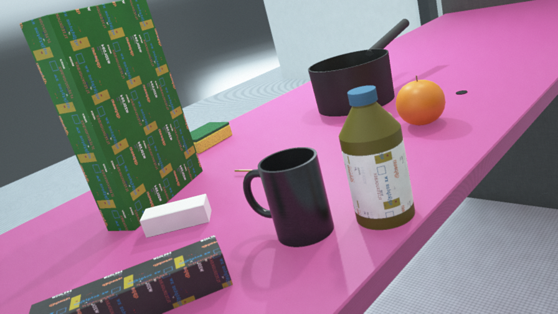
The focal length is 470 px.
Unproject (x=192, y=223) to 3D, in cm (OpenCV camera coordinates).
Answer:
(-11.9, 9.1, 64.2)

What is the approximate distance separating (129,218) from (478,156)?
19.45 inches

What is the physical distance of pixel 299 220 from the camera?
20.23 inches

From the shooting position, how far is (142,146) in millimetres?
708

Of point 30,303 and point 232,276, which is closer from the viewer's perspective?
point 232,276

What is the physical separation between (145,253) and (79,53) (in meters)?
0.28

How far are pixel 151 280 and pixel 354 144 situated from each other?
24.7 centimetres

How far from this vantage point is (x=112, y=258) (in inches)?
24.21

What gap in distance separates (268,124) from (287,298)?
0.62m

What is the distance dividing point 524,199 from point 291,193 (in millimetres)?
1824

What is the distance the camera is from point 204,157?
0.92 meters

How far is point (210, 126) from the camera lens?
1.01 metres

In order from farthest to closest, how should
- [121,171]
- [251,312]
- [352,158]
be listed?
1. [121,171]
2. [352,158]
3. [251,312]

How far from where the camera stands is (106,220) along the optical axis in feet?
2.27

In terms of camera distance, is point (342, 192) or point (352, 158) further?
point (342, 192)

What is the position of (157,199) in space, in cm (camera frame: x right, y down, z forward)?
(-18.9, 6.7, 73.0)

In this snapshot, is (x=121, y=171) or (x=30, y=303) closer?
(x=30, y=303)

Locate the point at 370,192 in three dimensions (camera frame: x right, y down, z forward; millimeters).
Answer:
(99, 38, 503)

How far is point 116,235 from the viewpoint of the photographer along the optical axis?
679 mm

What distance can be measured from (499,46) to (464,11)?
742 millimetres

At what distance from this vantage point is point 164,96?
765mm

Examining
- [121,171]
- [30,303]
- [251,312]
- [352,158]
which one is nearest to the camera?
[251,312]

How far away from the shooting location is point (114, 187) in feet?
2.16
